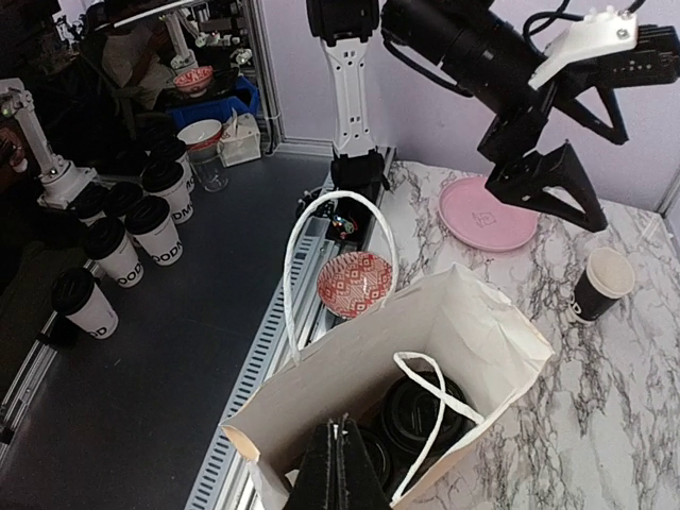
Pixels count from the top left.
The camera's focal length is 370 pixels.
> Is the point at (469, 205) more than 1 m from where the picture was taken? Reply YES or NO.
NO
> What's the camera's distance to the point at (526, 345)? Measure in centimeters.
24.2 cm
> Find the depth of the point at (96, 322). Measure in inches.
20.4 in
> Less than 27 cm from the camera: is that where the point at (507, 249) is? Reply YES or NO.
NO
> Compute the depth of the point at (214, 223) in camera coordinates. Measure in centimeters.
71.9 cm
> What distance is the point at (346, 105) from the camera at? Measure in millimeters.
513 mm
